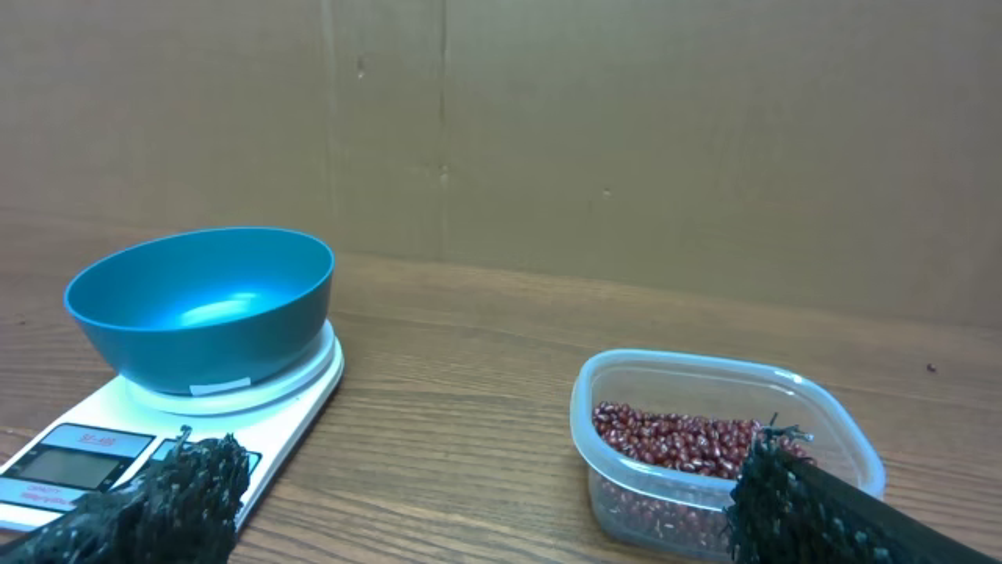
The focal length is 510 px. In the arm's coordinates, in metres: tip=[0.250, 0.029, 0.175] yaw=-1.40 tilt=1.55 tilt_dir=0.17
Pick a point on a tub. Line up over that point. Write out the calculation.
Tub: at (720, 376)
Where the gripper would land: below the image
Error right in the image ≈ 0.155 m
Error up in the image ≈ 0.206 m
Image right, in the arm's axes = (cos(yaw), sin(yaw)) = (cos(-1.40), sin(-1.40)) = (0.170, -0.985)
Image up, in the arm's axes = (-sin(yaw), cos(yaw)) = (0.985, 0.170)
Move = error right × image right + error up × image up = 0.155 × (0.170, -0.985) + 0.206 × (0.985, 0.170) = (0.229, -0.118) m
Target = tip + move = (0.250, 0.029) + (0.229, -0.118) = (0.479, -0.089) m
Distance to move = √(0.229² + (-0.118)²) = 0.258 m
Lined up already (within 0.02 m)? 0.258 ≥ 0.02, so no
